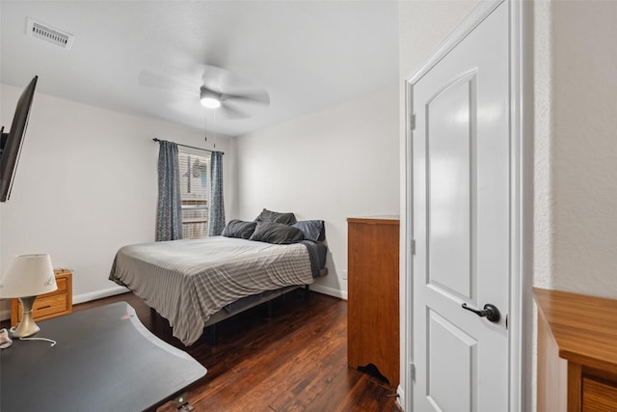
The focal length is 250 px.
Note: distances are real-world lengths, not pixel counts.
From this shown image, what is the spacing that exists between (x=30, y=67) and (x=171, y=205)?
7.12 ft

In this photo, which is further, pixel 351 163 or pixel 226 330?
pixel 351 163

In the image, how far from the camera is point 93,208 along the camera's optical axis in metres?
3.38

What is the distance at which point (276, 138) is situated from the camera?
14.2ft

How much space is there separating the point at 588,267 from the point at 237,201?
194 inches

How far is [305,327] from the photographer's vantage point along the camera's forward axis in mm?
2541

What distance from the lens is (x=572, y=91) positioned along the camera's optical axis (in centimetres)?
68

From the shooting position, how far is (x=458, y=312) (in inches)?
41.4

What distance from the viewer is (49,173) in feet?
10.0

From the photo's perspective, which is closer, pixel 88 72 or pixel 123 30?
pixel 123 30

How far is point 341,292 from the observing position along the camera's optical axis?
337 centimetres

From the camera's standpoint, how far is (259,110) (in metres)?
3.52

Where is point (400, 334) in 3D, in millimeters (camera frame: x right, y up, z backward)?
(572, -797, -1522)

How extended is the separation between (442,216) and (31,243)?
4.35 m

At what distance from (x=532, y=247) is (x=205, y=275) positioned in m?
2.06

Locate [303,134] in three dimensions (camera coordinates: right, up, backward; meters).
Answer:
(-0.08, 1.14, -3.91)

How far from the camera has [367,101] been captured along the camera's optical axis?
3168 mm

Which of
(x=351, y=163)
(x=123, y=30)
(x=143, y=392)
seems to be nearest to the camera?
(x=143, y=392)

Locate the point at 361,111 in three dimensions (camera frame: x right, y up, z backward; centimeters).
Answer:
(69, 125, -323)

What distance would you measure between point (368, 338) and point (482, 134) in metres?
1.51

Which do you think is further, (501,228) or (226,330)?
(226,330)

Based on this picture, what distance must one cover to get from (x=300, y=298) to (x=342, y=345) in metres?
1.27

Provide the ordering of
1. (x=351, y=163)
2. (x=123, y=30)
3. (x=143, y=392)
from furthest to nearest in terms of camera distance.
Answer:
(x=351, y=163) → (x=123, y=30) → (x=143, y=392)
